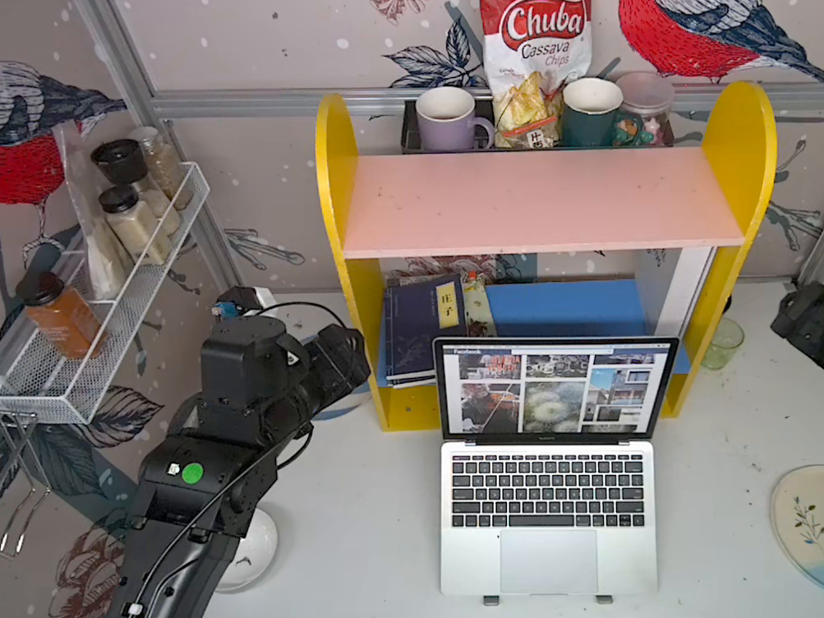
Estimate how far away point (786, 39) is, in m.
0.91
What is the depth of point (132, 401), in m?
0.94
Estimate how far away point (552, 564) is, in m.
0.85
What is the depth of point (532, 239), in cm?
72.1
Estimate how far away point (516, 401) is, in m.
0.80
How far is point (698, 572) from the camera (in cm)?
85.5
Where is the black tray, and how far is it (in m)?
(497, 148), 0.886 m
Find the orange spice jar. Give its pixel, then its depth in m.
(57, 311), 0.664 m
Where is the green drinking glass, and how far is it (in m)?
(715, 357), 1.082 m
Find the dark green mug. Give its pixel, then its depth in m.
(592, 103), 0.859 m
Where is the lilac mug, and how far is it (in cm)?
(447, 121), 82.4 cm
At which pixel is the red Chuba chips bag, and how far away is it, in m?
(535, 19), 0.793 m
